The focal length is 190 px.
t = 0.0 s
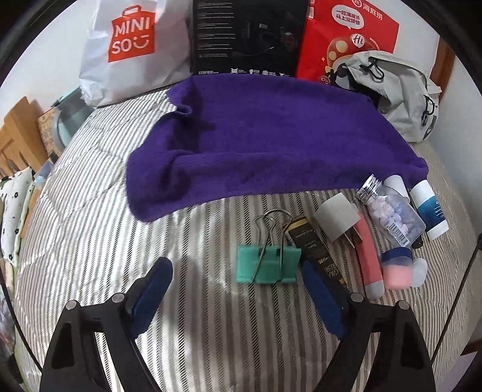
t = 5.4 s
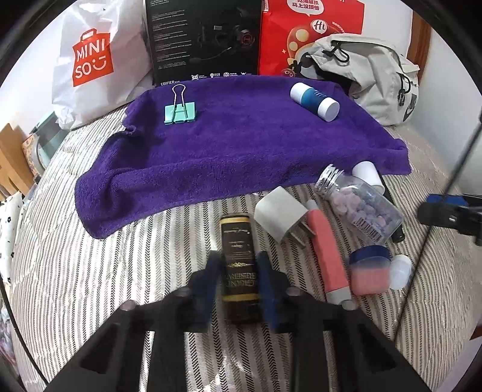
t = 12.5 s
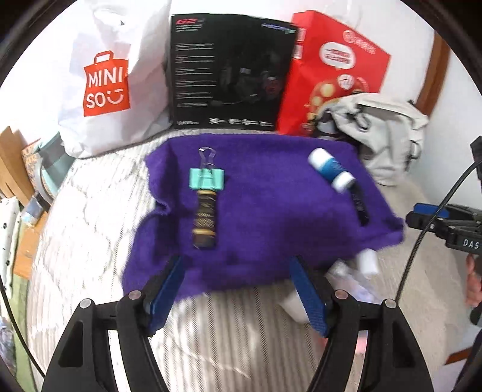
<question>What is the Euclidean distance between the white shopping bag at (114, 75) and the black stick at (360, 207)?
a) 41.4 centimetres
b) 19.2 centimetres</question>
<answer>a</answer>
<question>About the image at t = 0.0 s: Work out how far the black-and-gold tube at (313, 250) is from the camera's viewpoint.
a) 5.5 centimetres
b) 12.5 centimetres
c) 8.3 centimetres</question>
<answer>b</answer>
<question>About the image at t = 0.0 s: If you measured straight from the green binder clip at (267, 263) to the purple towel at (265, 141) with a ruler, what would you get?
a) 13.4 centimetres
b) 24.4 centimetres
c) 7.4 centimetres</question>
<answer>a</answer>
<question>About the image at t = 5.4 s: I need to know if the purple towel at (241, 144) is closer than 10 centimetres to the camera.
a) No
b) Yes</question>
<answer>a</answer>
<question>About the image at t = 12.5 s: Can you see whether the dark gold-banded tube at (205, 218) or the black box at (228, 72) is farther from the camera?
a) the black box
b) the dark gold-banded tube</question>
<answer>a</answer>
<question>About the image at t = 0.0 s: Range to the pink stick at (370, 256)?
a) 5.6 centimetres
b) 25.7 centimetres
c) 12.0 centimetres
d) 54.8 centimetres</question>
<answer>c</answer>
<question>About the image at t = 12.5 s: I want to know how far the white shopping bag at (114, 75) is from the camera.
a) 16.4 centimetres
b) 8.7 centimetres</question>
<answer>a</answer>
